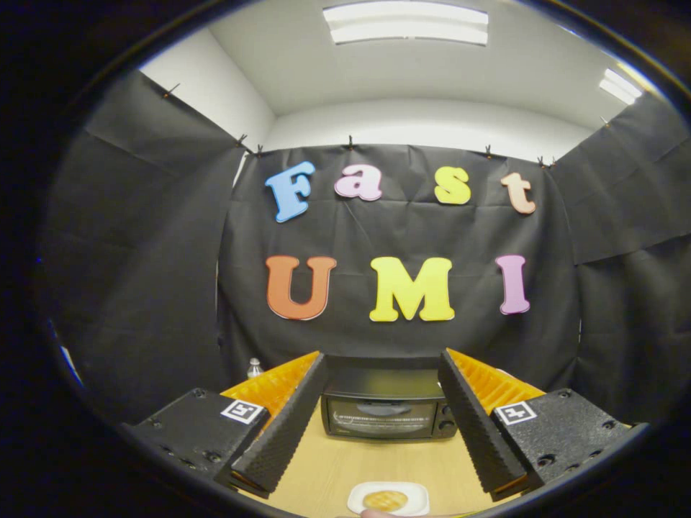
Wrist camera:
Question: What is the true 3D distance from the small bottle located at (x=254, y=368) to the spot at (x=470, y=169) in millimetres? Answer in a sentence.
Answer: The distance from the small bottle located at (x=254, y=368) to the spot at (x=470, y=169) is 1424 mm.

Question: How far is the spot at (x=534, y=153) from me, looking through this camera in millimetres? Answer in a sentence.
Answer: The distance from the camera to the spot at (x=534, y=153) is 1212 mm.

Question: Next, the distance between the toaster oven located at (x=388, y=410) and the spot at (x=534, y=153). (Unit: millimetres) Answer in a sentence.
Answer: A string stretched from the toaster oven located at (x=388, y=410) to the spot at (x=534, y=153) would measure 2158 mm.

